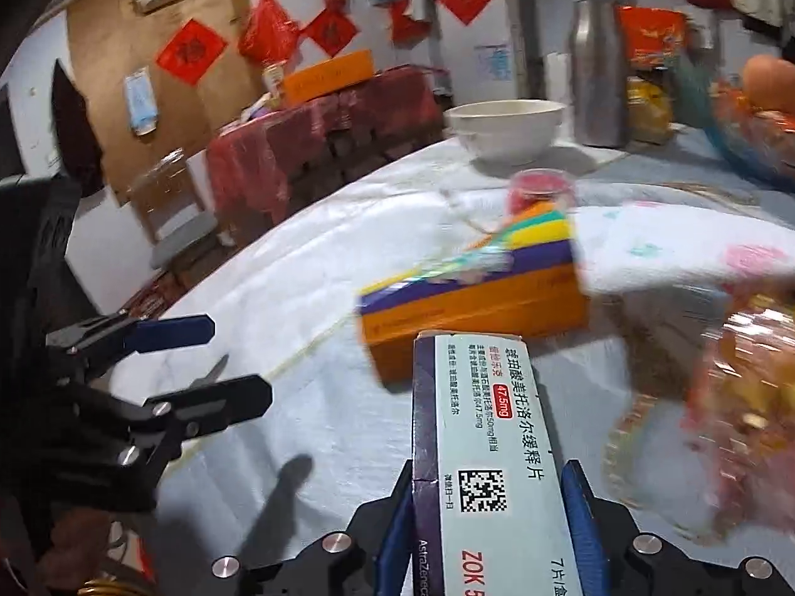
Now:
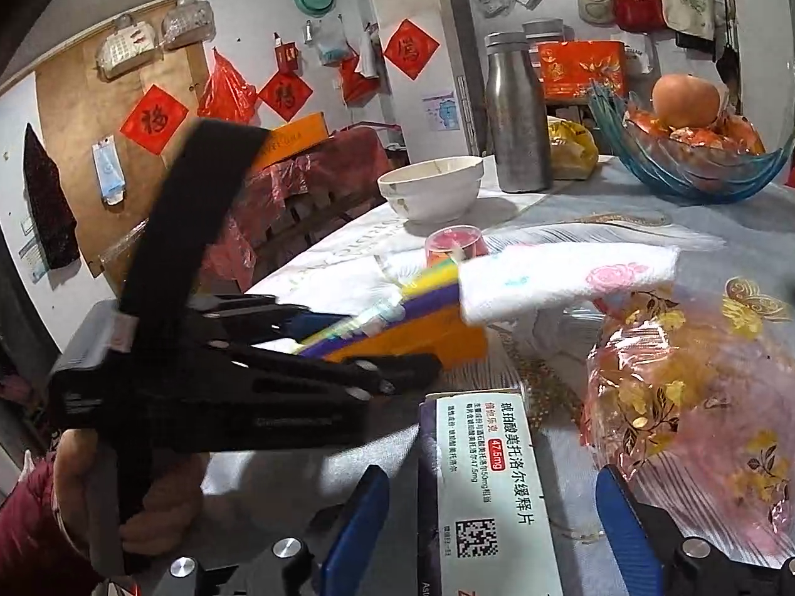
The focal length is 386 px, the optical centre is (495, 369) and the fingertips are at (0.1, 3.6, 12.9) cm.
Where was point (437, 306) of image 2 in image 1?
[549, 263]
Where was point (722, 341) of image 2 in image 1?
out of view
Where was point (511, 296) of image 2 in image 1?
[639, 267]
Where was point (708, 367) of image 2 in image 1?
out of view
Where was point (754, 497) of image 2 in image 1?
out of view
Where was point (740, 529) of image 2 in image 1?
out of view
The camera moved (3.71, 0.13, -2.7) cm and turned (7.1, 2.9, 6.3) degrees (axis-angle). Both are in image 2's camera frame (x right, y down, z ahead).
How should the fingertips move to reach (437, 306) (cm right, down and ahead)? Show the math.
Same point in image 1: (549, 263)
Lens distortion: small
Corrected for the turn = (549, 263) rotated by (-7.1, -2.9, -6.3) degrees = (519, 309)
Disparity in x = 519 - 437 = 82 px
Pixels from centre = 519 - 495 = 24 px
Depth = (focal length × move right - pixels from centre × move ahead) / disparity = (386 × 3.71 - 24 × (-2.7)) / 82 = (1432.06 - (-64.8)) / 82 = 1496.86 / 82 = 18.3 cm
Right of the camera = (x - centre x) × depth / focal length = (437 - 495) × 18.3 / 386 = -2.7 cm
Down from the camera = (y - centre y) × depth / focal length = (306 - 369) × 18.3 / 386 = -3.0 cm
From the fingertips = (right, down, depth) - fingertips = (-2.7, -3.0, 18.3) - (0.1, 3.6, 12.9) = (-2.8, -6.6, 5.4) cm
Between the fingers? no
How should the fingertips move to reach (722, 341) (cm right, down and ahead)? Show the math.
Same point in image 1: out of view, so can't triangulate
Estimated depth ≈ 11.6 cm
Right of the camera ≈ 7.8 cm
Down from the camera ≈ -1.0 cm
From the fingertips = (right, down, depth) - fingertips = (7.8, -1.0, 11.6) - (0.1, 3.6, 12.9) = (7.7, -4.6, -1.3) cm
Between the fingers? no
